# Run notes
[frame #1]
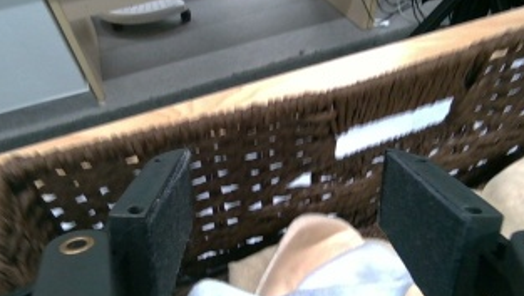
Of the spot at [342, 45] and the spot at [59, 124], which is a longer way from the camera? Between the spot at [59, 124] and the spot at [342, 45], the one that lies farther from the camera is the spot at [342, 45].
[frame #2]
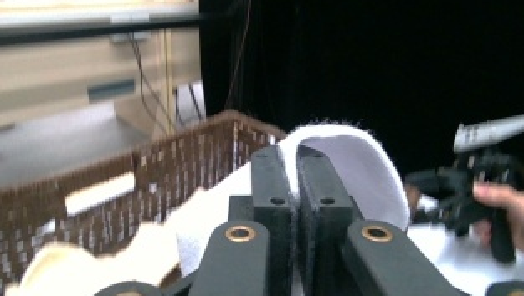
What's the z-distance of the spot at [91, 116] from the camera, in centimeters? Measured from the camera, the spot at [91, 116] is 225.0 cm away.
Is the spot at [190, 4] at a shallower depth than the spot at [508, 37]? no
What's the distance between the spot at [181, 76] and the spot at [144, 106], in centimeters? The 3D distance between the spot at [181, 76] and the spot at [144, 106] comes to 26.1 cm.
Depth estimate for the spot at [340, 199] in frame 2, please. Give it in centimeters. Looking through the camera, the spot at [340, 199] in frame 2 is about 8.1 cm away.
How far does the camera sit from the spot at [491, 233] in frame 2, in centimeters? The range from the camera to the spot at [491, 233] in frame 2 is 42.3 cm.
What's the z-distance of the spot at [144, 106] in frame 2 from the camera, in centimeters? Along the camera's viewing axis, the spot at [144, 106] in frame 2 is 190.0 cm out.
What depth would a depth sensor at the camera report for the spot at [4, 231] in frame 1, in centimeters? The depth of the spot at [4, 231] in frame 1 is 12.1 cm.
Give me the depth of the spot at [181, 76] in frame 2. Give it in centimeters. The range from the camera to the spot at [181, 76] in frame 2 is 184.5 cm.
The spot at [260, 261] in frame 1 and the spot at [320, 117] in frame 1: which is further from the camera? Comparing the spot at [260, 261] in frame 1 with the spot at [320, 117] in frame 1, the object at greater depth is the spot at [260, 261] in frame 1.
